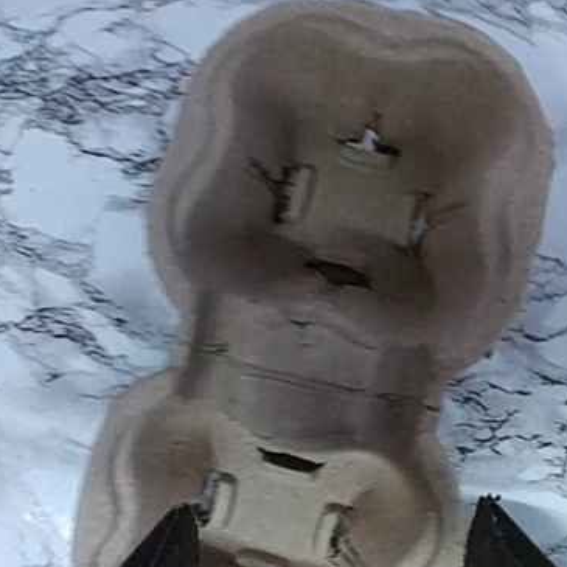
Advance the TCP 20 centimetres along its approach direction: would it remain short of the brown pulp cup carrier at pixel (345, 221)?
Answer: Nope
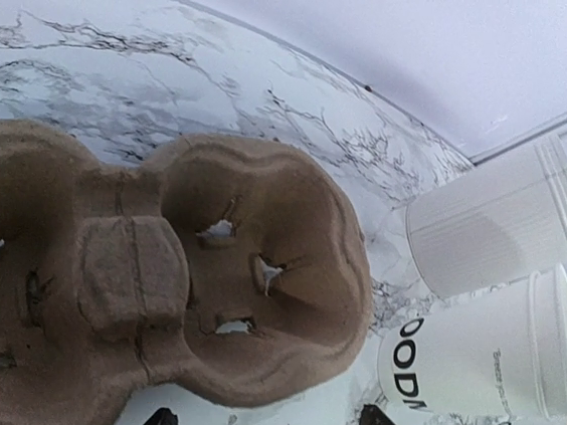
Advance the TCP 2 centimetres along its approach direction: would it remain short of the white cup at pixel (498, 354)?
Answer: Yep
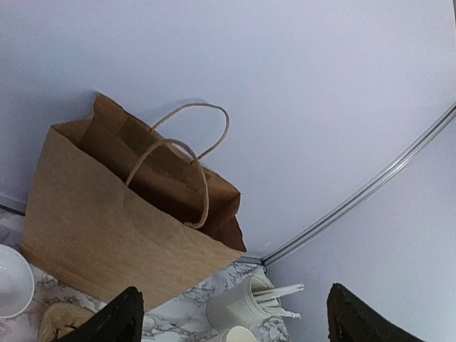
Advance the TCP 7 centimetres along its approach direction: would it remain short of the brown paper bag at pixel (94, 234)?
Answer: Yep
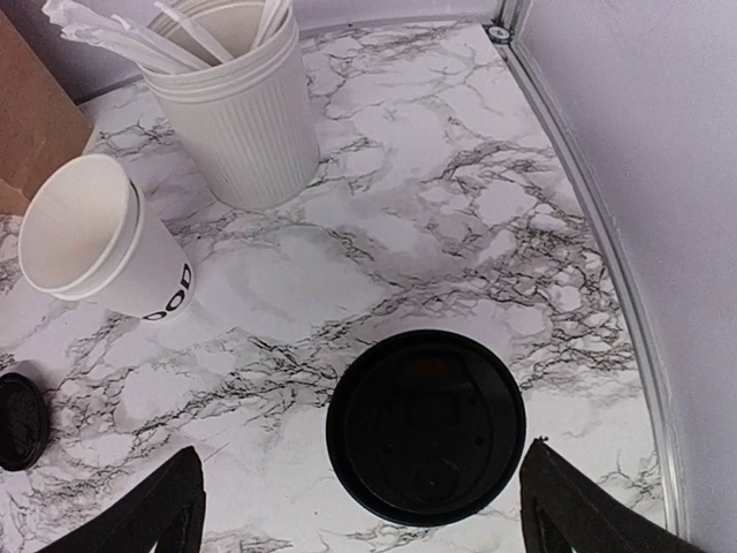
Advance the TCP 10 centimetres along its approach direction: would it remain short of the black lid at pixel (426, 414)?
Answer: Nope
